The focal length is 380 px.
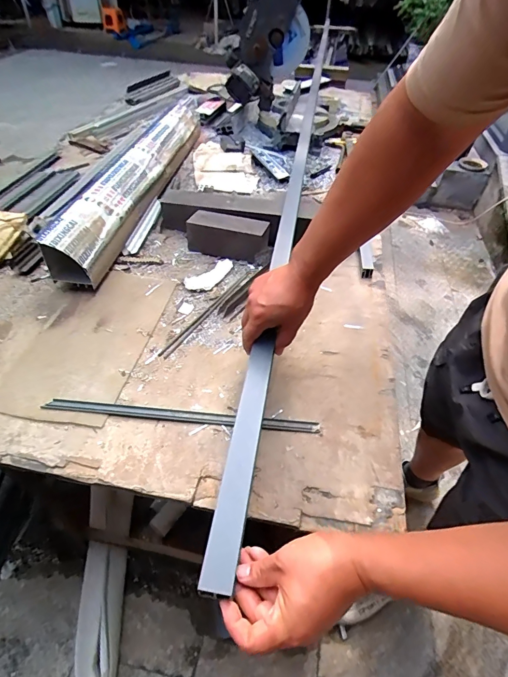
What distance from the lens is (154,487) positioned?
0.533m

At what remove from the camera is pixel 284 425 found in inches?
24.11

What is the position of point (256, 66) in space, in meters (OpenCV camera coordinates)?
(0.012, -1.158, 1.630)

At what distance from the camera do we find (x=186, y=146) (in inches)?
56.12

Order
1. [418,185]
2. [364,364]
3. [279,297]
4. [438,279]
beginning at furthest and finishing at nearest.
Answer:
[438,279]
[364,364]
[279,297]
[418,185]

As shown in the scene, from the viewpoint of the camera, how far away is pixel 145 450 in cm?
57.3

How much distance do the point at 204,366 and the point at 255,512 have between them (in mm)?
283

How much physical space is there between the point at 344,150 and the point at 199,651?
1716 millimetres

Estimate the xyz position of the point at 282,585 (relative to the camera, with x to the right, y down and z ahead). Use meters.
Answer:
(0.028, 0.243, 0.373)

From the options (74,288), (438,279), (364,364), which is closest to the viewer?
(364,364)

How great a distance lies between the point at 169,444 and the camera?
586mm

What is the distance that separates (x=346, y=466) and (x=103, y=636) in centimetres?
82.6

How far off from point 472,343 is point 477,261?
2019 millimetres

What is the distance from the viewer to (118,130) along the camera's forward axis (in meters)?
1.647

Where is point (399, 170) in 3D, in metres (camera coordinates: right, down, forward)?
(0.165, -0.192, 0.433)

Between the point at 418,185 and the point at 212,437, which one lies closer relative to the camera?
the point at 418,185

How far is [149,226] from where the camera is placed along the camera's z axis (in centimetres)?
104.7

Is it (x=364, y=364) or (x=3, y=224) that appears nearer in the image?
(x=364, y=364)

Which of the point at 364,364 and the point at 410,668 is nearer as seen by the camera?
the point at 364,364

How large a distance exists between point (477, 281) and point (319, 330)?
5.867 ft

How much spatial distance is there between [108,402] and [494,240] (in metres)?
2.512

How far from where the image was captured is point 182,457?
22.34 inches

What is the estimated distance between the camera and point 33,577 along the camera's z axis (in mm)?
1077
